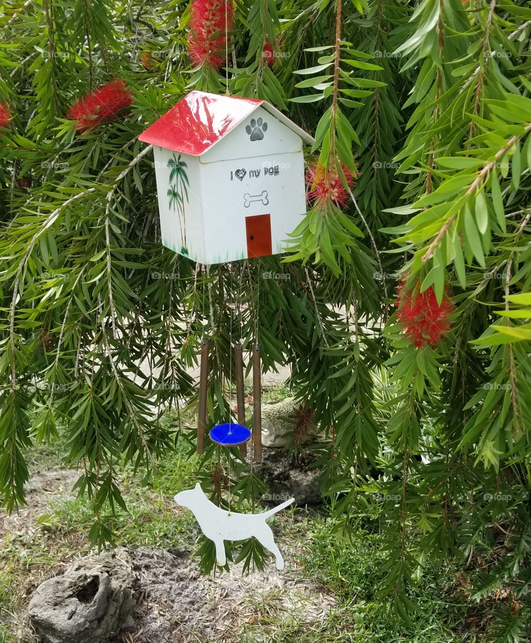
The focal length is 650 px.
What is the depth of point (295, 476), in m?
2.764
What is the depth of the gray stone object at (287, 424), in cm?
295.1
